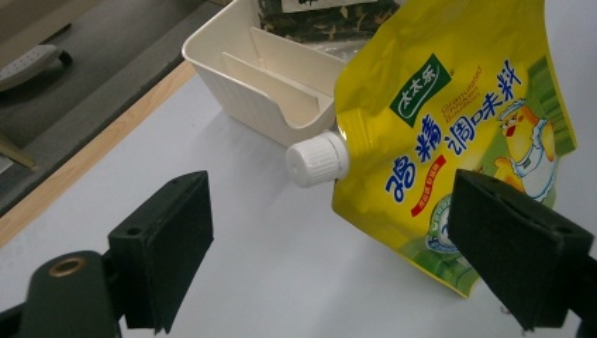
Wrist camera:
Along the viewing direction, how far away is the yellow pouch at (458, 133)? Roughly is fine. 174 mm
Using depth, how far is the yellow pouch at (458, 133) from point (490, 140)? Roughly is fine. 28 mm
Would you say point (203, 269) lies more than 100 mm from where the camera is? Yes
From the camera, how far is point (130, 155)? Roughly is fine. 348 mm
